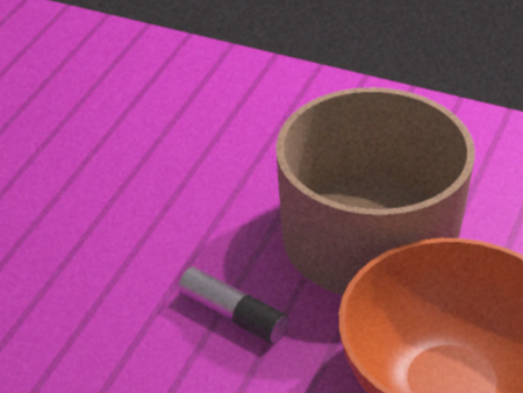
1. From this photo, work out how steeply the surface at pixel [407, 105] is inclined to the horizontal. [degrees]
88°.
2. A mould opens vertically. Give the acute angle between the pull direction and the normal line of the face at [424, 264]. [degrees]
71°.
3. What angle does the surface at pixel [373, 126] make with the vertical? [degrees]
2°.
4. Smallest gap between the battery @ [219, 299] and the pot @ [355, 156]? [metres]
0.04 metres.
